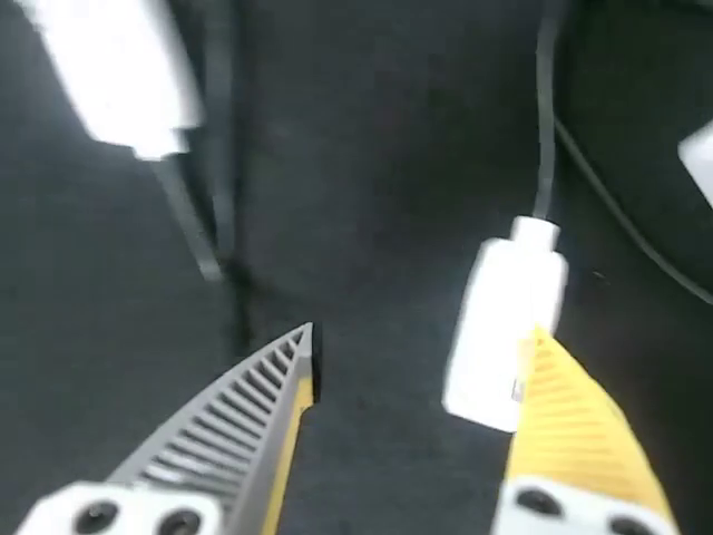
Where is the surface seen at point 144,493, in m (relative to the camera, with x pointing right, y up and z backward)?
(-0.029, -0.033, -0.073)

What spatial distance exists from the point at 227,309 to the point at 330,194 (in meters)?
0.054

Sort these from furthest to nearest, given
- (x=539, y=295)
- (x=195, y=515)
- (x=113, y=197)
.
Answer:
(x=113, y=197) > (x=539, y=295) > (x=195, y=515)

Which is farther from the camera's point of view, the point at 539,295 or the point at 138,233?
the point at 138,233

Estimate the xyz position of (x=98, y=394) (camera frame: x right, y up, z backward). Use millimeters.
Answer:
(-93, -50, -192)

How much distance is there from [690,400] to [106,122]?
19.7 centimetres

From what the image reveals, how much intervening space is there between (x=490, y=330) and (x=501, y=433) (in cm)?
4.9

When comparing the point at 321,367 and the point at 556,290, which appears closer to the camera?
the point at 556,290

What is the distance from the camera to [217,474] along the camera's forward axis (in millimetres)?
83

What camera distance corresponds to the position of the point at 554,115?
0.488 ft

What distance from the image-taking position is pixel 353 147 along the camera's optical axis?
16.1 cm

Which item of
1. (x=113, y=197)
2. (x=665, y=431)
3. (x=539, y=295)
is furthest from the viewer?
(x=113, y=197)

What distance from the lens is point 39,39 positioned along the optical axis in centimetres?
17.7

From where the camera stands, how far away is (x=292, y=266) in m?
0.170

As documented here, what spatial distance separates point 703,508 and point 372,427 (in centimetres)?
10.4

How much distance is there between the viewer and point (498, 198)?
0.507ft

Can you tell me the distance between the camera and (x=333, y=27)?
6.18 inches

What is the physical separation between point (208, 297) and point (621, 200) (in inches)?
5.31

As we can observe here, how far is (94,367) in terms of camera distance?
0.626ft

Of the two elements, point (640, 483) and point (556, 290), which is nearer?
point (640, 483)

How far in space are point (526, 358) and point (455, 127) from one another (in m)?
0.075

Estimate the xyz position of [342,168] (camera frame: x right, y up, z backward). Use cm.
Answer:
(-0.1, 3.0, -16.3)

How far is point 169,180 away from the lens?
175mm
